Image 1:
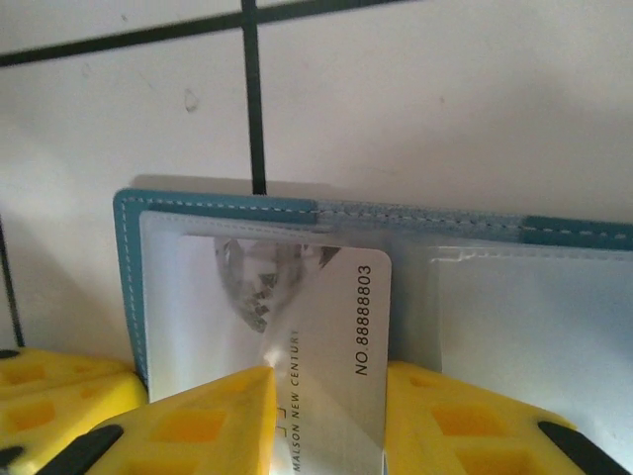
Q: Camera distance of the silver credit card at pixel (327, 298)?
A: 0.087 metres
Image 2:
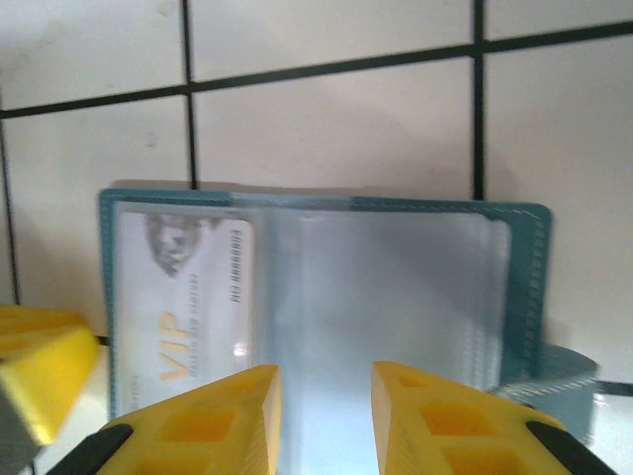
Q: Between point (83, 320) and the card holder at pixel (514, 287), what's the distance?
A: 0.171 metres
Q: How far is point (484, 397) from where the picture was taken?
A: 0.071 metres
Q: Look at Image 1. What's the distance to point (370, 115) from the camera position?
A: 0.088 metres
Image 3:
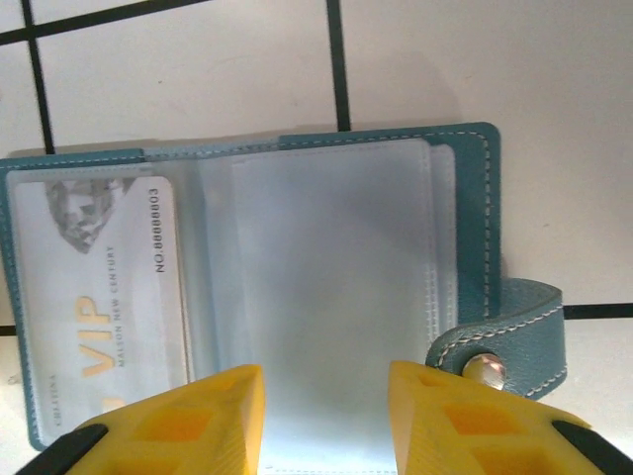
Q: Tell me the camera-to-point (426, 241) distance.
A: 0.106 metres
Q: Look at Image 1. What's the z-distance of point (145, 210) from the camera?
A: 0.105 metres
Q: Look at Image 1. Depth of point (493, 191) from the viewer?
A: 0.083 metres
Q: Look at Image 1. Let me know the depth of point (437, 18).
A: 0.080 metres
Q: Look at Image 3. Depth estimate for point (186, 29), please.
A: 0.116 metres
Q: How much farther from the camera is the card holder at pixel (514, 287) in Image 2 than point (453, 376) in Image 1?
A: 0.025 metres
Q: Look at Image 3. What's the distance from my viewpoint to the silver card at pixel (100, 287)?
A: 0.119 metres
